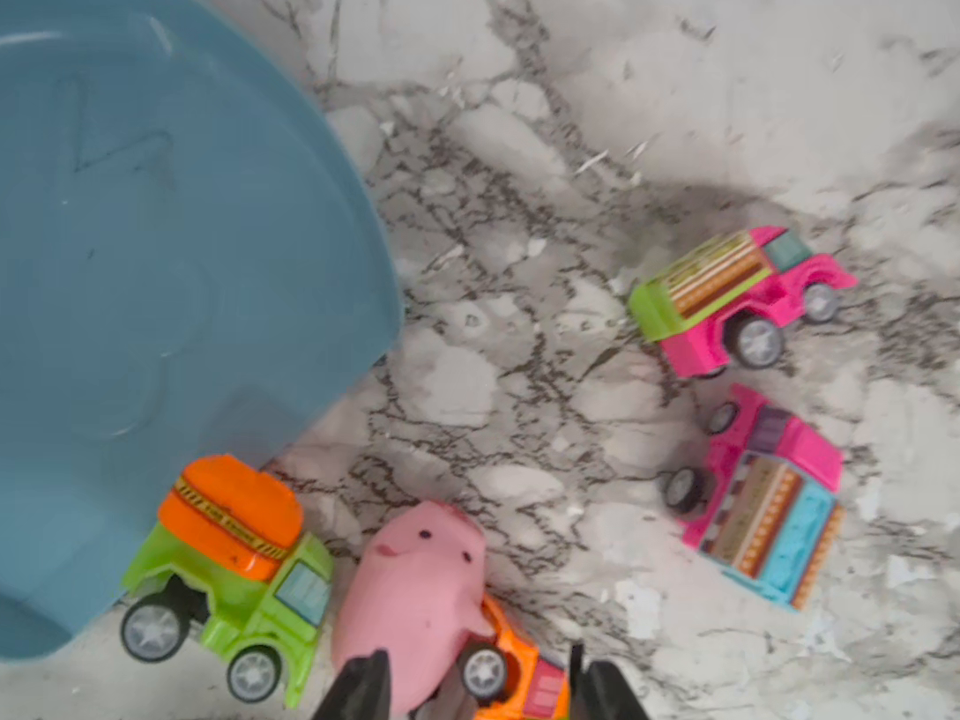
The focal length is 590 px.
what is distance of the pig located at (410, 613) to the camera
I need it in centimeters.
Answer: 13.7
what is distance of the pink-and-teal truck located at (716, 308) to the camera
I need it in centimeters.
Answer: 15.4
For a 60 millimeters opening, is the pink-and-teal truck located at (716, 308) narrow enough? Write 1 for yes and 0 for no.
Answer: 1
